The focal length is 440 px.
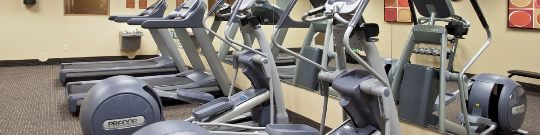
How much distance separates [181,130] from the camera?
1657mm

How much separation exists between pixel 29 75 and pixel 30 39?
1438 mm

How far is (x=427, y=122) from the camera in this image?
8.89ft

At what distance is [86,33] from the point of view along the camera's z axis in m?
8.09

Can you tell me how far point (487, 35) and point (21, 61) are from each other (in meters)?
7.59

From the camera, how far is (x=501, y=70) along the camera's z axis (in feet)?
9.12

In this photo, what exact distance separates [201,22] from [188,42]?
1.05 metres

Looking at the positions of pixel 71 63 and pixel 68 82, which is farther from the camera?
pixel 71 63

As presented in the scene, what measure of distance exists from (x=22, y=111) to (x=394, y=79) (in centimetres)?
347

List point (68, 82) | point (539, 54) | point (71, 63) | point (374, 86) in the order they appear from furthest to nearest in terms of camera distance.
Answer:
point (71, 63), point (68, 82), point (539, 54), point (374, 86)

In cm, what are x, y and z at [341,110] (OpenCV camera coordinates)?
(53, 32, 326)

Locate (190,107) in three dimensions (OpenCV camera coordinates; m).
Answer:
(-0.82, 0.41, 4.56)

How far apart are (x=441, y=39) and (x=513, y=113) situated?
0.68 meters

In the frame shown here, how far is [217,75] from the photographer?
4.81m

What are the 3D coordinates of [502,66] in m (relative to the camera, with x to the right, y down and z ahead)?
(1.48, -0.01, 2.80)

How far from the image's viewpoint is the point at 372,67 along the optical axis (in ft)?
7.55

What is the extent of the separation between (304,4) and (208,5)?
4.18 meters

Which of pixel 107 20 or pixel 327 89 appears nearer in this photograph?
pixel 327 89

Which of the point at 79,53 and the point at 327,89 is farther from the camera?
the point at 79,53

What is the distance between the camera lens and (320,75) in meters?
2.60

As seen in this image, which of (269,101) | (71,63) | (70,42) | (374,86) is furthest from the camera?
(70,42)

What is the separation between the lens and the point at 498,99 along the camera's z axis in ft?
9.08

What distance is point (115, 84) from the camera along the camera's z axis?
293 centimetres
